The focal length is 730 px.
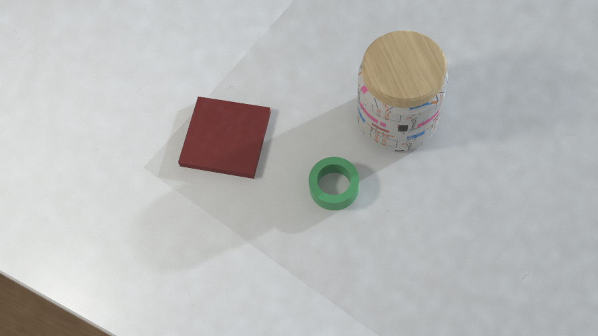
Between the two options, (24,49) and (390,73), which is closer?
(390,73)

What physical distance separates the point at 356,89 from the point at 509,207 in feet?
0.636

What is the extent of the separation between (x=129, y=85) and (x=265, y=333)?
0.990ft

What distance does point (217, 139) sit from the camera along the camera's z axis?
72.5 cm

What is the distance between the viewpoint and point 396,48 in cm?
65.3

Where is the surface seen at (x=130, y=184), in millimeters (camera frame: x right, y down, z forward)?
(-166, 16, 721)

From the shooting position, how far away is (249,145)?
720 mm

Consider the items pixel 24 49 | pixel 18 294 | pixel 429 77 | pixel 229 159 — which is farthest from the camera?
pixel 18 294

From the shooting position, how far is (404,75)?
64.1cm

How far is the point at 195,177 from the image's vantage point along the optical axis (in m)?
0.720

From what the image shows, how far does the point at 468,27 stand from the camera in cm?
77.6

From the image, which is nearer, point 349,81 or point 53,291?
point 53,291

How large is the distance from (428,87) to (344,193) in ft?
0.417

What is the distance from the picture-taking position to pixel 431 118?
672 mm

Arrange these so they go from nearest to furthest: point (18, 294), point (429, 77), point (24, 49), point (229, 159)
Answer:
1. point (429, 77)
2. point (229, 159)
3. point (24, 49)
4. point (18, 294)

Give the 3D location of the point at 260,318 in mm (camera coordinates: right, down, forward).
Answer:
(-35, 135, 657)

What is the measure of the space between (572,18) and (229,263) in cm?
44.2

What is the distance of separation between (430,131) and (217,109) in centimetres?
21.3

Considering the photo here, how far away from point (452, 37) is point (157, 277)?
1.281ft

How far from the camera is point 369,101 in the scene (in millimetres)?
655

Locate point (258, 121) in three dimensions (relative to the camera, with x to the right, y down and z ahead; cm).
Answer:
(-4.0, -4.6, 73.1)

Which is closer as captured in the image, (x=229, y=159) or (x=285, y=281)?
(x=285, y=281)

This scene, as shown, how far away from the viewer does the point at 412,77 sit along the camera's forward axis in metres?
0.640
